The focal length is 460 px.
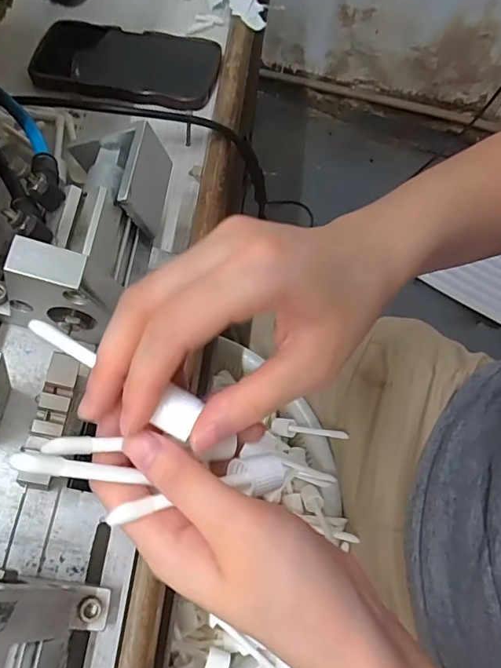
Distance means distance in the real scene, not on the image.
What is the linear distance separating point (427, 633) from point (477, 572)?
0.066m

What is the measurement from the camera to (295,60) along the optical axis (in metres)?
1.445

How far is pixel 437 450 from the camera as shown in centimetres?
39.3

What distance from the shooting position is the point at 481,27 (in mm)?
1190

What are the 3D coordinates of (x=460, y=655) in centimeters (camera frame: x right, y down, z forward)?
(14.1, 22.0, 31.7)

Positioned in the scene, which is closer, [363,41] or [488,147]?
[488,147]

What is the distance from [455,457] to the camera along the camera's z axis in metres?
0.367

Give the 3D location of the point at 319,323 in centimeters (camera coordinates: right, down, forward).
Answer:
(2.5, -0.3, 18.1)

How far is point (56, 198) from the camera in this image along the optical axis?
0.247 metres

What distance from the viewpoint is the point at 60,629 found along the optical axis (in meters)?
0.192

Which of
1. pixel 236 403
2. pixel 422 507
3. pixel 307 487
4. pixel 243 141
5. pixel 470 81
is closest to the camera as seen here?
pixel 236 403

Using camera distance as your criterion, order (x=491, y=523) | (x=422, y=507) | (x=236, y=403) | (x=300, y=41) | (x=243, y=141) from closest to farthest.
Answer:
(x=236, y=403)
(x=491, y=523)
(x=422, y=507)
(x=243, y=141)
(x=300, y=41)

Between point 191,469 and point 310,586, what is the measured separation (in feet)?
0.190

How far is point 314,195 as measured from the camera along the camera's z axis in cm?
137.6

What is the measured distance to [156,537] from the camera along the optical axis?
0.167m

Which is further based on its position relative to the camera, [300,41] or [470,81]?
[300,41]

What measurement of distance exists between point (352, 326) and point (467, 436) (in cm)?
23.7

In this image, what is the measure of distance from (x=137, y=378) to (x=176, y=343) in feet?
0.065

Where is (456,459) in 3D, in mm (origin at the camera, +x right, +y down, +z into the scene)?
(154, 97, 364)

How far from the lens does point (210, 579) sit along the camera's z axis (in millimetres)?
155

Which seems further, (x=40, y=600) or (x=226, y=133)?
(x=226, y=133)

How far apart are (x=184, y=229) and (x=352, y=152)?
4.044 ft

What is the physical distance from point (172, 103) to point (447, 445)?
14.60 inches
